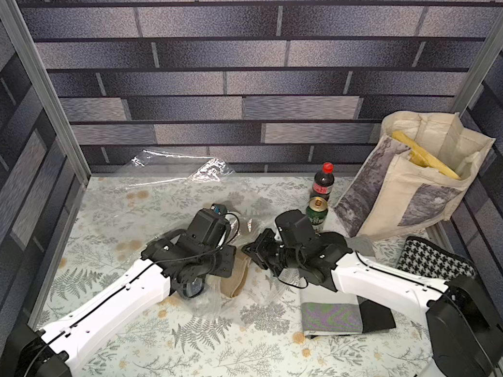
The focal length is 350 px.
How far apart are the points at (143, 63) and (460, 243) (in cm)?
106.3
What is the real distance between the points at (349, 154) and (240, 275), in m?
0.65
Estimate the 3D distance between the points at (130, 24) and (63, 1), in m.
0.15
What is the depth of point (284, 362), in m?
0.84
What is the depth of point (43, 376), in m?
0.40
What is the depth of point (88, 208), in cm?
114.3
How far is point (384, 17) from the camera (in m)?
0.88
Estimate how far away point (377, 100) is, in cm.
106.3
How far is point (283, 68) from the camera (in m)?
0.98
